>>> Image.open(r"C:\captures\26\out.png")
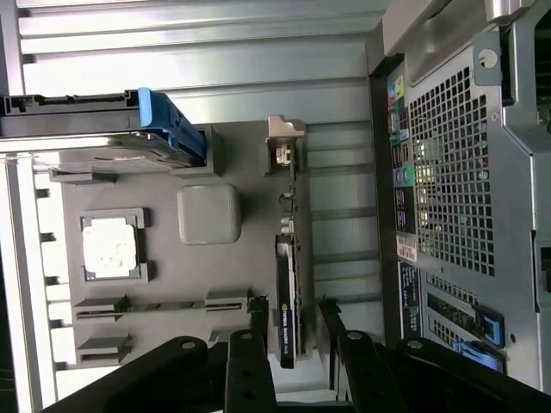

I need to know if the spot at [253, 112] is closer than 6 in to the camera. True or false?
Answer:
false
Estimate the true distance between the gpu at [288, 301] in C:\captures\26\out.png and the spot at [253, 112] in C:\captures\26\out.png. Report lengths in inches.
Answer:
6.6
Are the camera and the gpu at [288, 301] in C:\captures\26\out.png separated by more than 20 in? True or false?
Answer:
false
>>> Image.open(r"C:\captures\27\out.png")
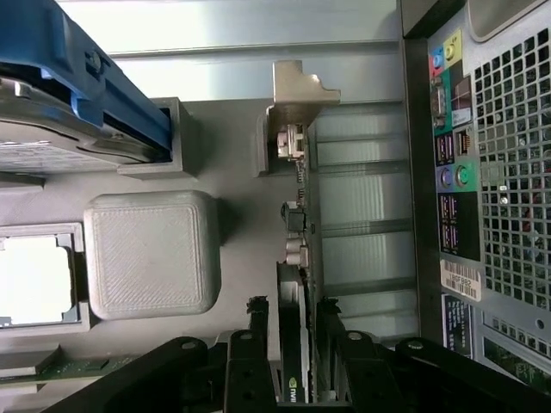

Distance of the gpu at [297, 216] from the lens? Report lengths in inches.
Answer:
5.8
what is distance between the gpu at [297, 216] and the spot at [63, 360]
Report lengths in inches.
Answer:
7.0
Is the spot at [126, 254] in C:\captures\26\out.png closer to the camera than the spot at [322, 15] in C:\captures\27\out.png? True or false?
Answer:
false
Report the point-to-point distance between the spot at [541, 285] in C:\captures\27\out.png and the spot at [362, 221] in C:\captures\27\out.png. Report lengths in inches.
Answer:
4.1
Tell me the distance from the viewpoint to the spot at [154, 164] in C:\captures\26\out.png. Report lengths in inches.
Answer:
9.2
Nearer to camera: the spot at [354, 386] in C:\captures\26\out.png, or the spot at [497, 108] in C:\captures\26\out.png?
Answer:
spot at [354, 386] in C:\captures\26\out.png
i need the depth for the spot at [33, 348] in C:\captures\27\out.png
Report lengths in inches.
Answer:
8.1
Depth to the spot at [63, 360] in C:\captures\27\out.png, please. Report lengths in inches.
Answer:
8.2
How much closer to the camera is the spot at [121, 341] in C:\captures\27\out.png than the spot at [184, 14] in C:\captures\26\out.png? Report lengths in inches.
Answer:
3.3
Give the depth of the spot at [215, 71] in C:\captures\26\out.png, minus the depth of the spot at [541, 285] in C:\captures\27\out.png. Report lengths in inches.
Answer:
6.4
